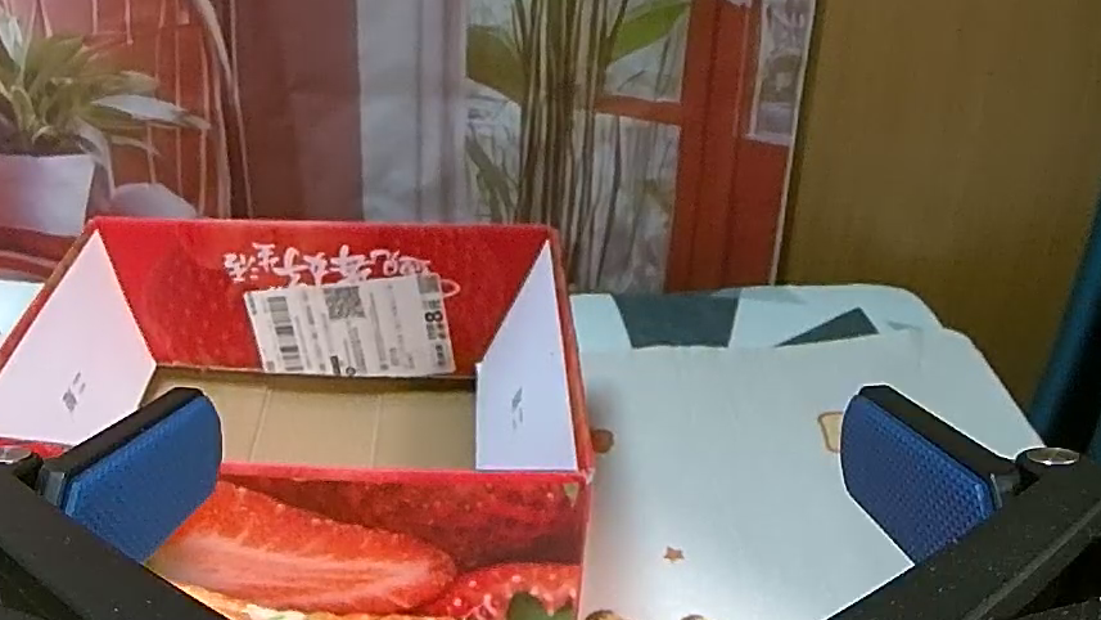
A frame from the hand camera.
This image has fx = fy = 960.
The white shipping label length? Measure in cm. Round it.
13 cm.

Determine the distance from the open box seen at (269, 403) to the desk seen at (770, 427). Measure in cm. Round it.
34 cm.

